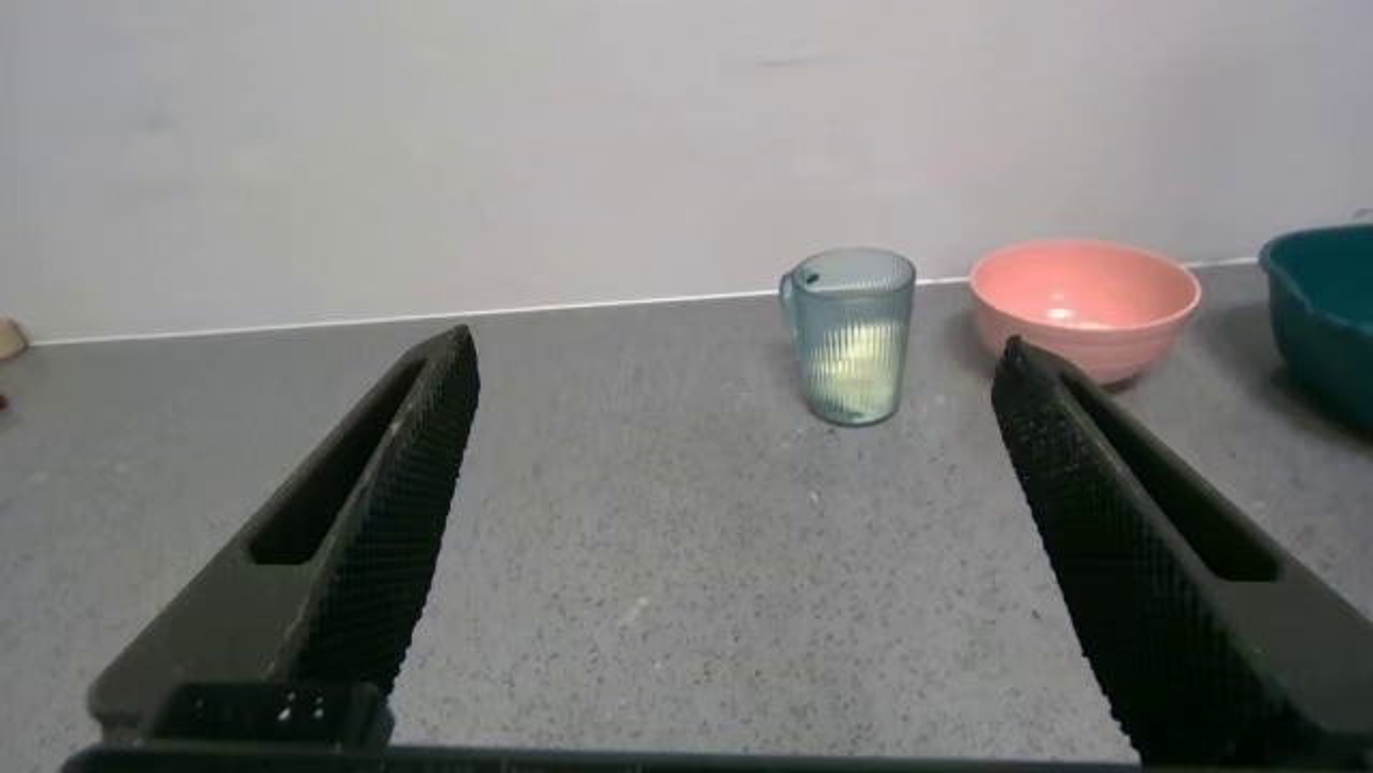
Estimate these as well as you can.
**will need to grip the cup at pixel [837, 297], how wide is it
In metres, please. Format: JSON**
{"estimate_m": 0.078}

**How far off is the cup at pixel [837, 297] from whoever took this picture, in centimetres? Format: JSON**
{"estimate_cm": 45.1}

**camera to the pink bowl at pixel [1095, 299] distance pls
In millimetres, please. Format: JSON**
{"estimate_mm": 540}

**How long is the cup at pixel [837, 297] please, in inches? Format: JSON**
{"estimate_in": 5.1}

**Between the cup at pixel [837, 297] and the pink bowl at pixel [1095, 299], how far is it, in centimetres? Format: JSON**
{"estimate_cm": 24.2}

